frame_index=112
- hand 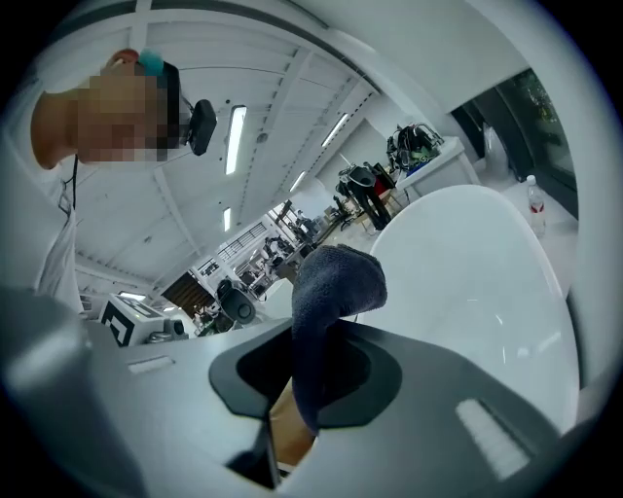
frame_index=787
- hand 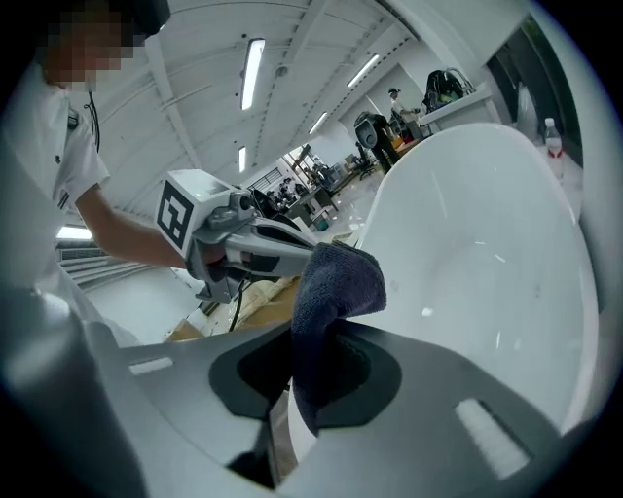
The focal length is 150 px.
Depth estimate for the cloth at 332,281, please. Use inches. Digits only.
3.3
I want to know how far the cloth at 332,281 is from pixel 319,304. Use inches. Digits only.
0.6
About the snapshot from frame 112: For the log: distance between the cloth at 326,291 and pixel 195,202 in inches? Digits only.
139.8
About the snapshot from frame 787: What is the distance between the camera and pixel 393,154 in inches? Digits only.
80.2
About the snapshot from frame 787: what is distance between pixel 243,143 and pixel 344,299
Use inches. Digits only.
177.1
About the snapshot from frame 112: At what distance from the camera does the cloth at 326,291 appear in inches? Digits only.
3.1
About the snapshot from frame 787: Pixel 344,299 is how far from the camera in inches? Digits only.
3.3
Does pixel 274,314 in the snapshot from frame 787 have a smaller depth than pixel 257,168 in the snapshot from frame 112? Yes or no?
yes
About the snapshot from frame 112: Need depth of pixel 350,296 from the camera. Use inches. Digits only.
3.1
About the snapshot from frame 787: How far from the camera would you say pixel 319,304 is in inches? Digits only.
3.1
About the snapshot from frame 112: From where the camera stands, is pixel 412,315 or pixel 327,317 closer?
pixel 327,317
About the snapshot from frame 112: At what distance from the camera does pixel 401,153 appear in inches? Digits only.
43.2
